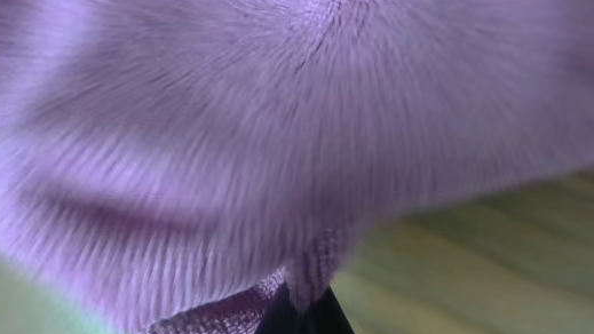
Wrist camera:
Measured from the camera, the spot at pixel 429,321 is 123 mm away.
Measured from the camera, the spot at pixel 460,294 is 120 mm away.
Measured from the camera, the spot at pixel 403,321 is 125 mm away.
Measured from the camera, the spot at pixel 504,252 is 115 mm away.
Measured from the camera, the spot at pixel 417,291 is 122 mm away.
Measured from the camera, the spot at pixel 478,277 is 118 mm away.
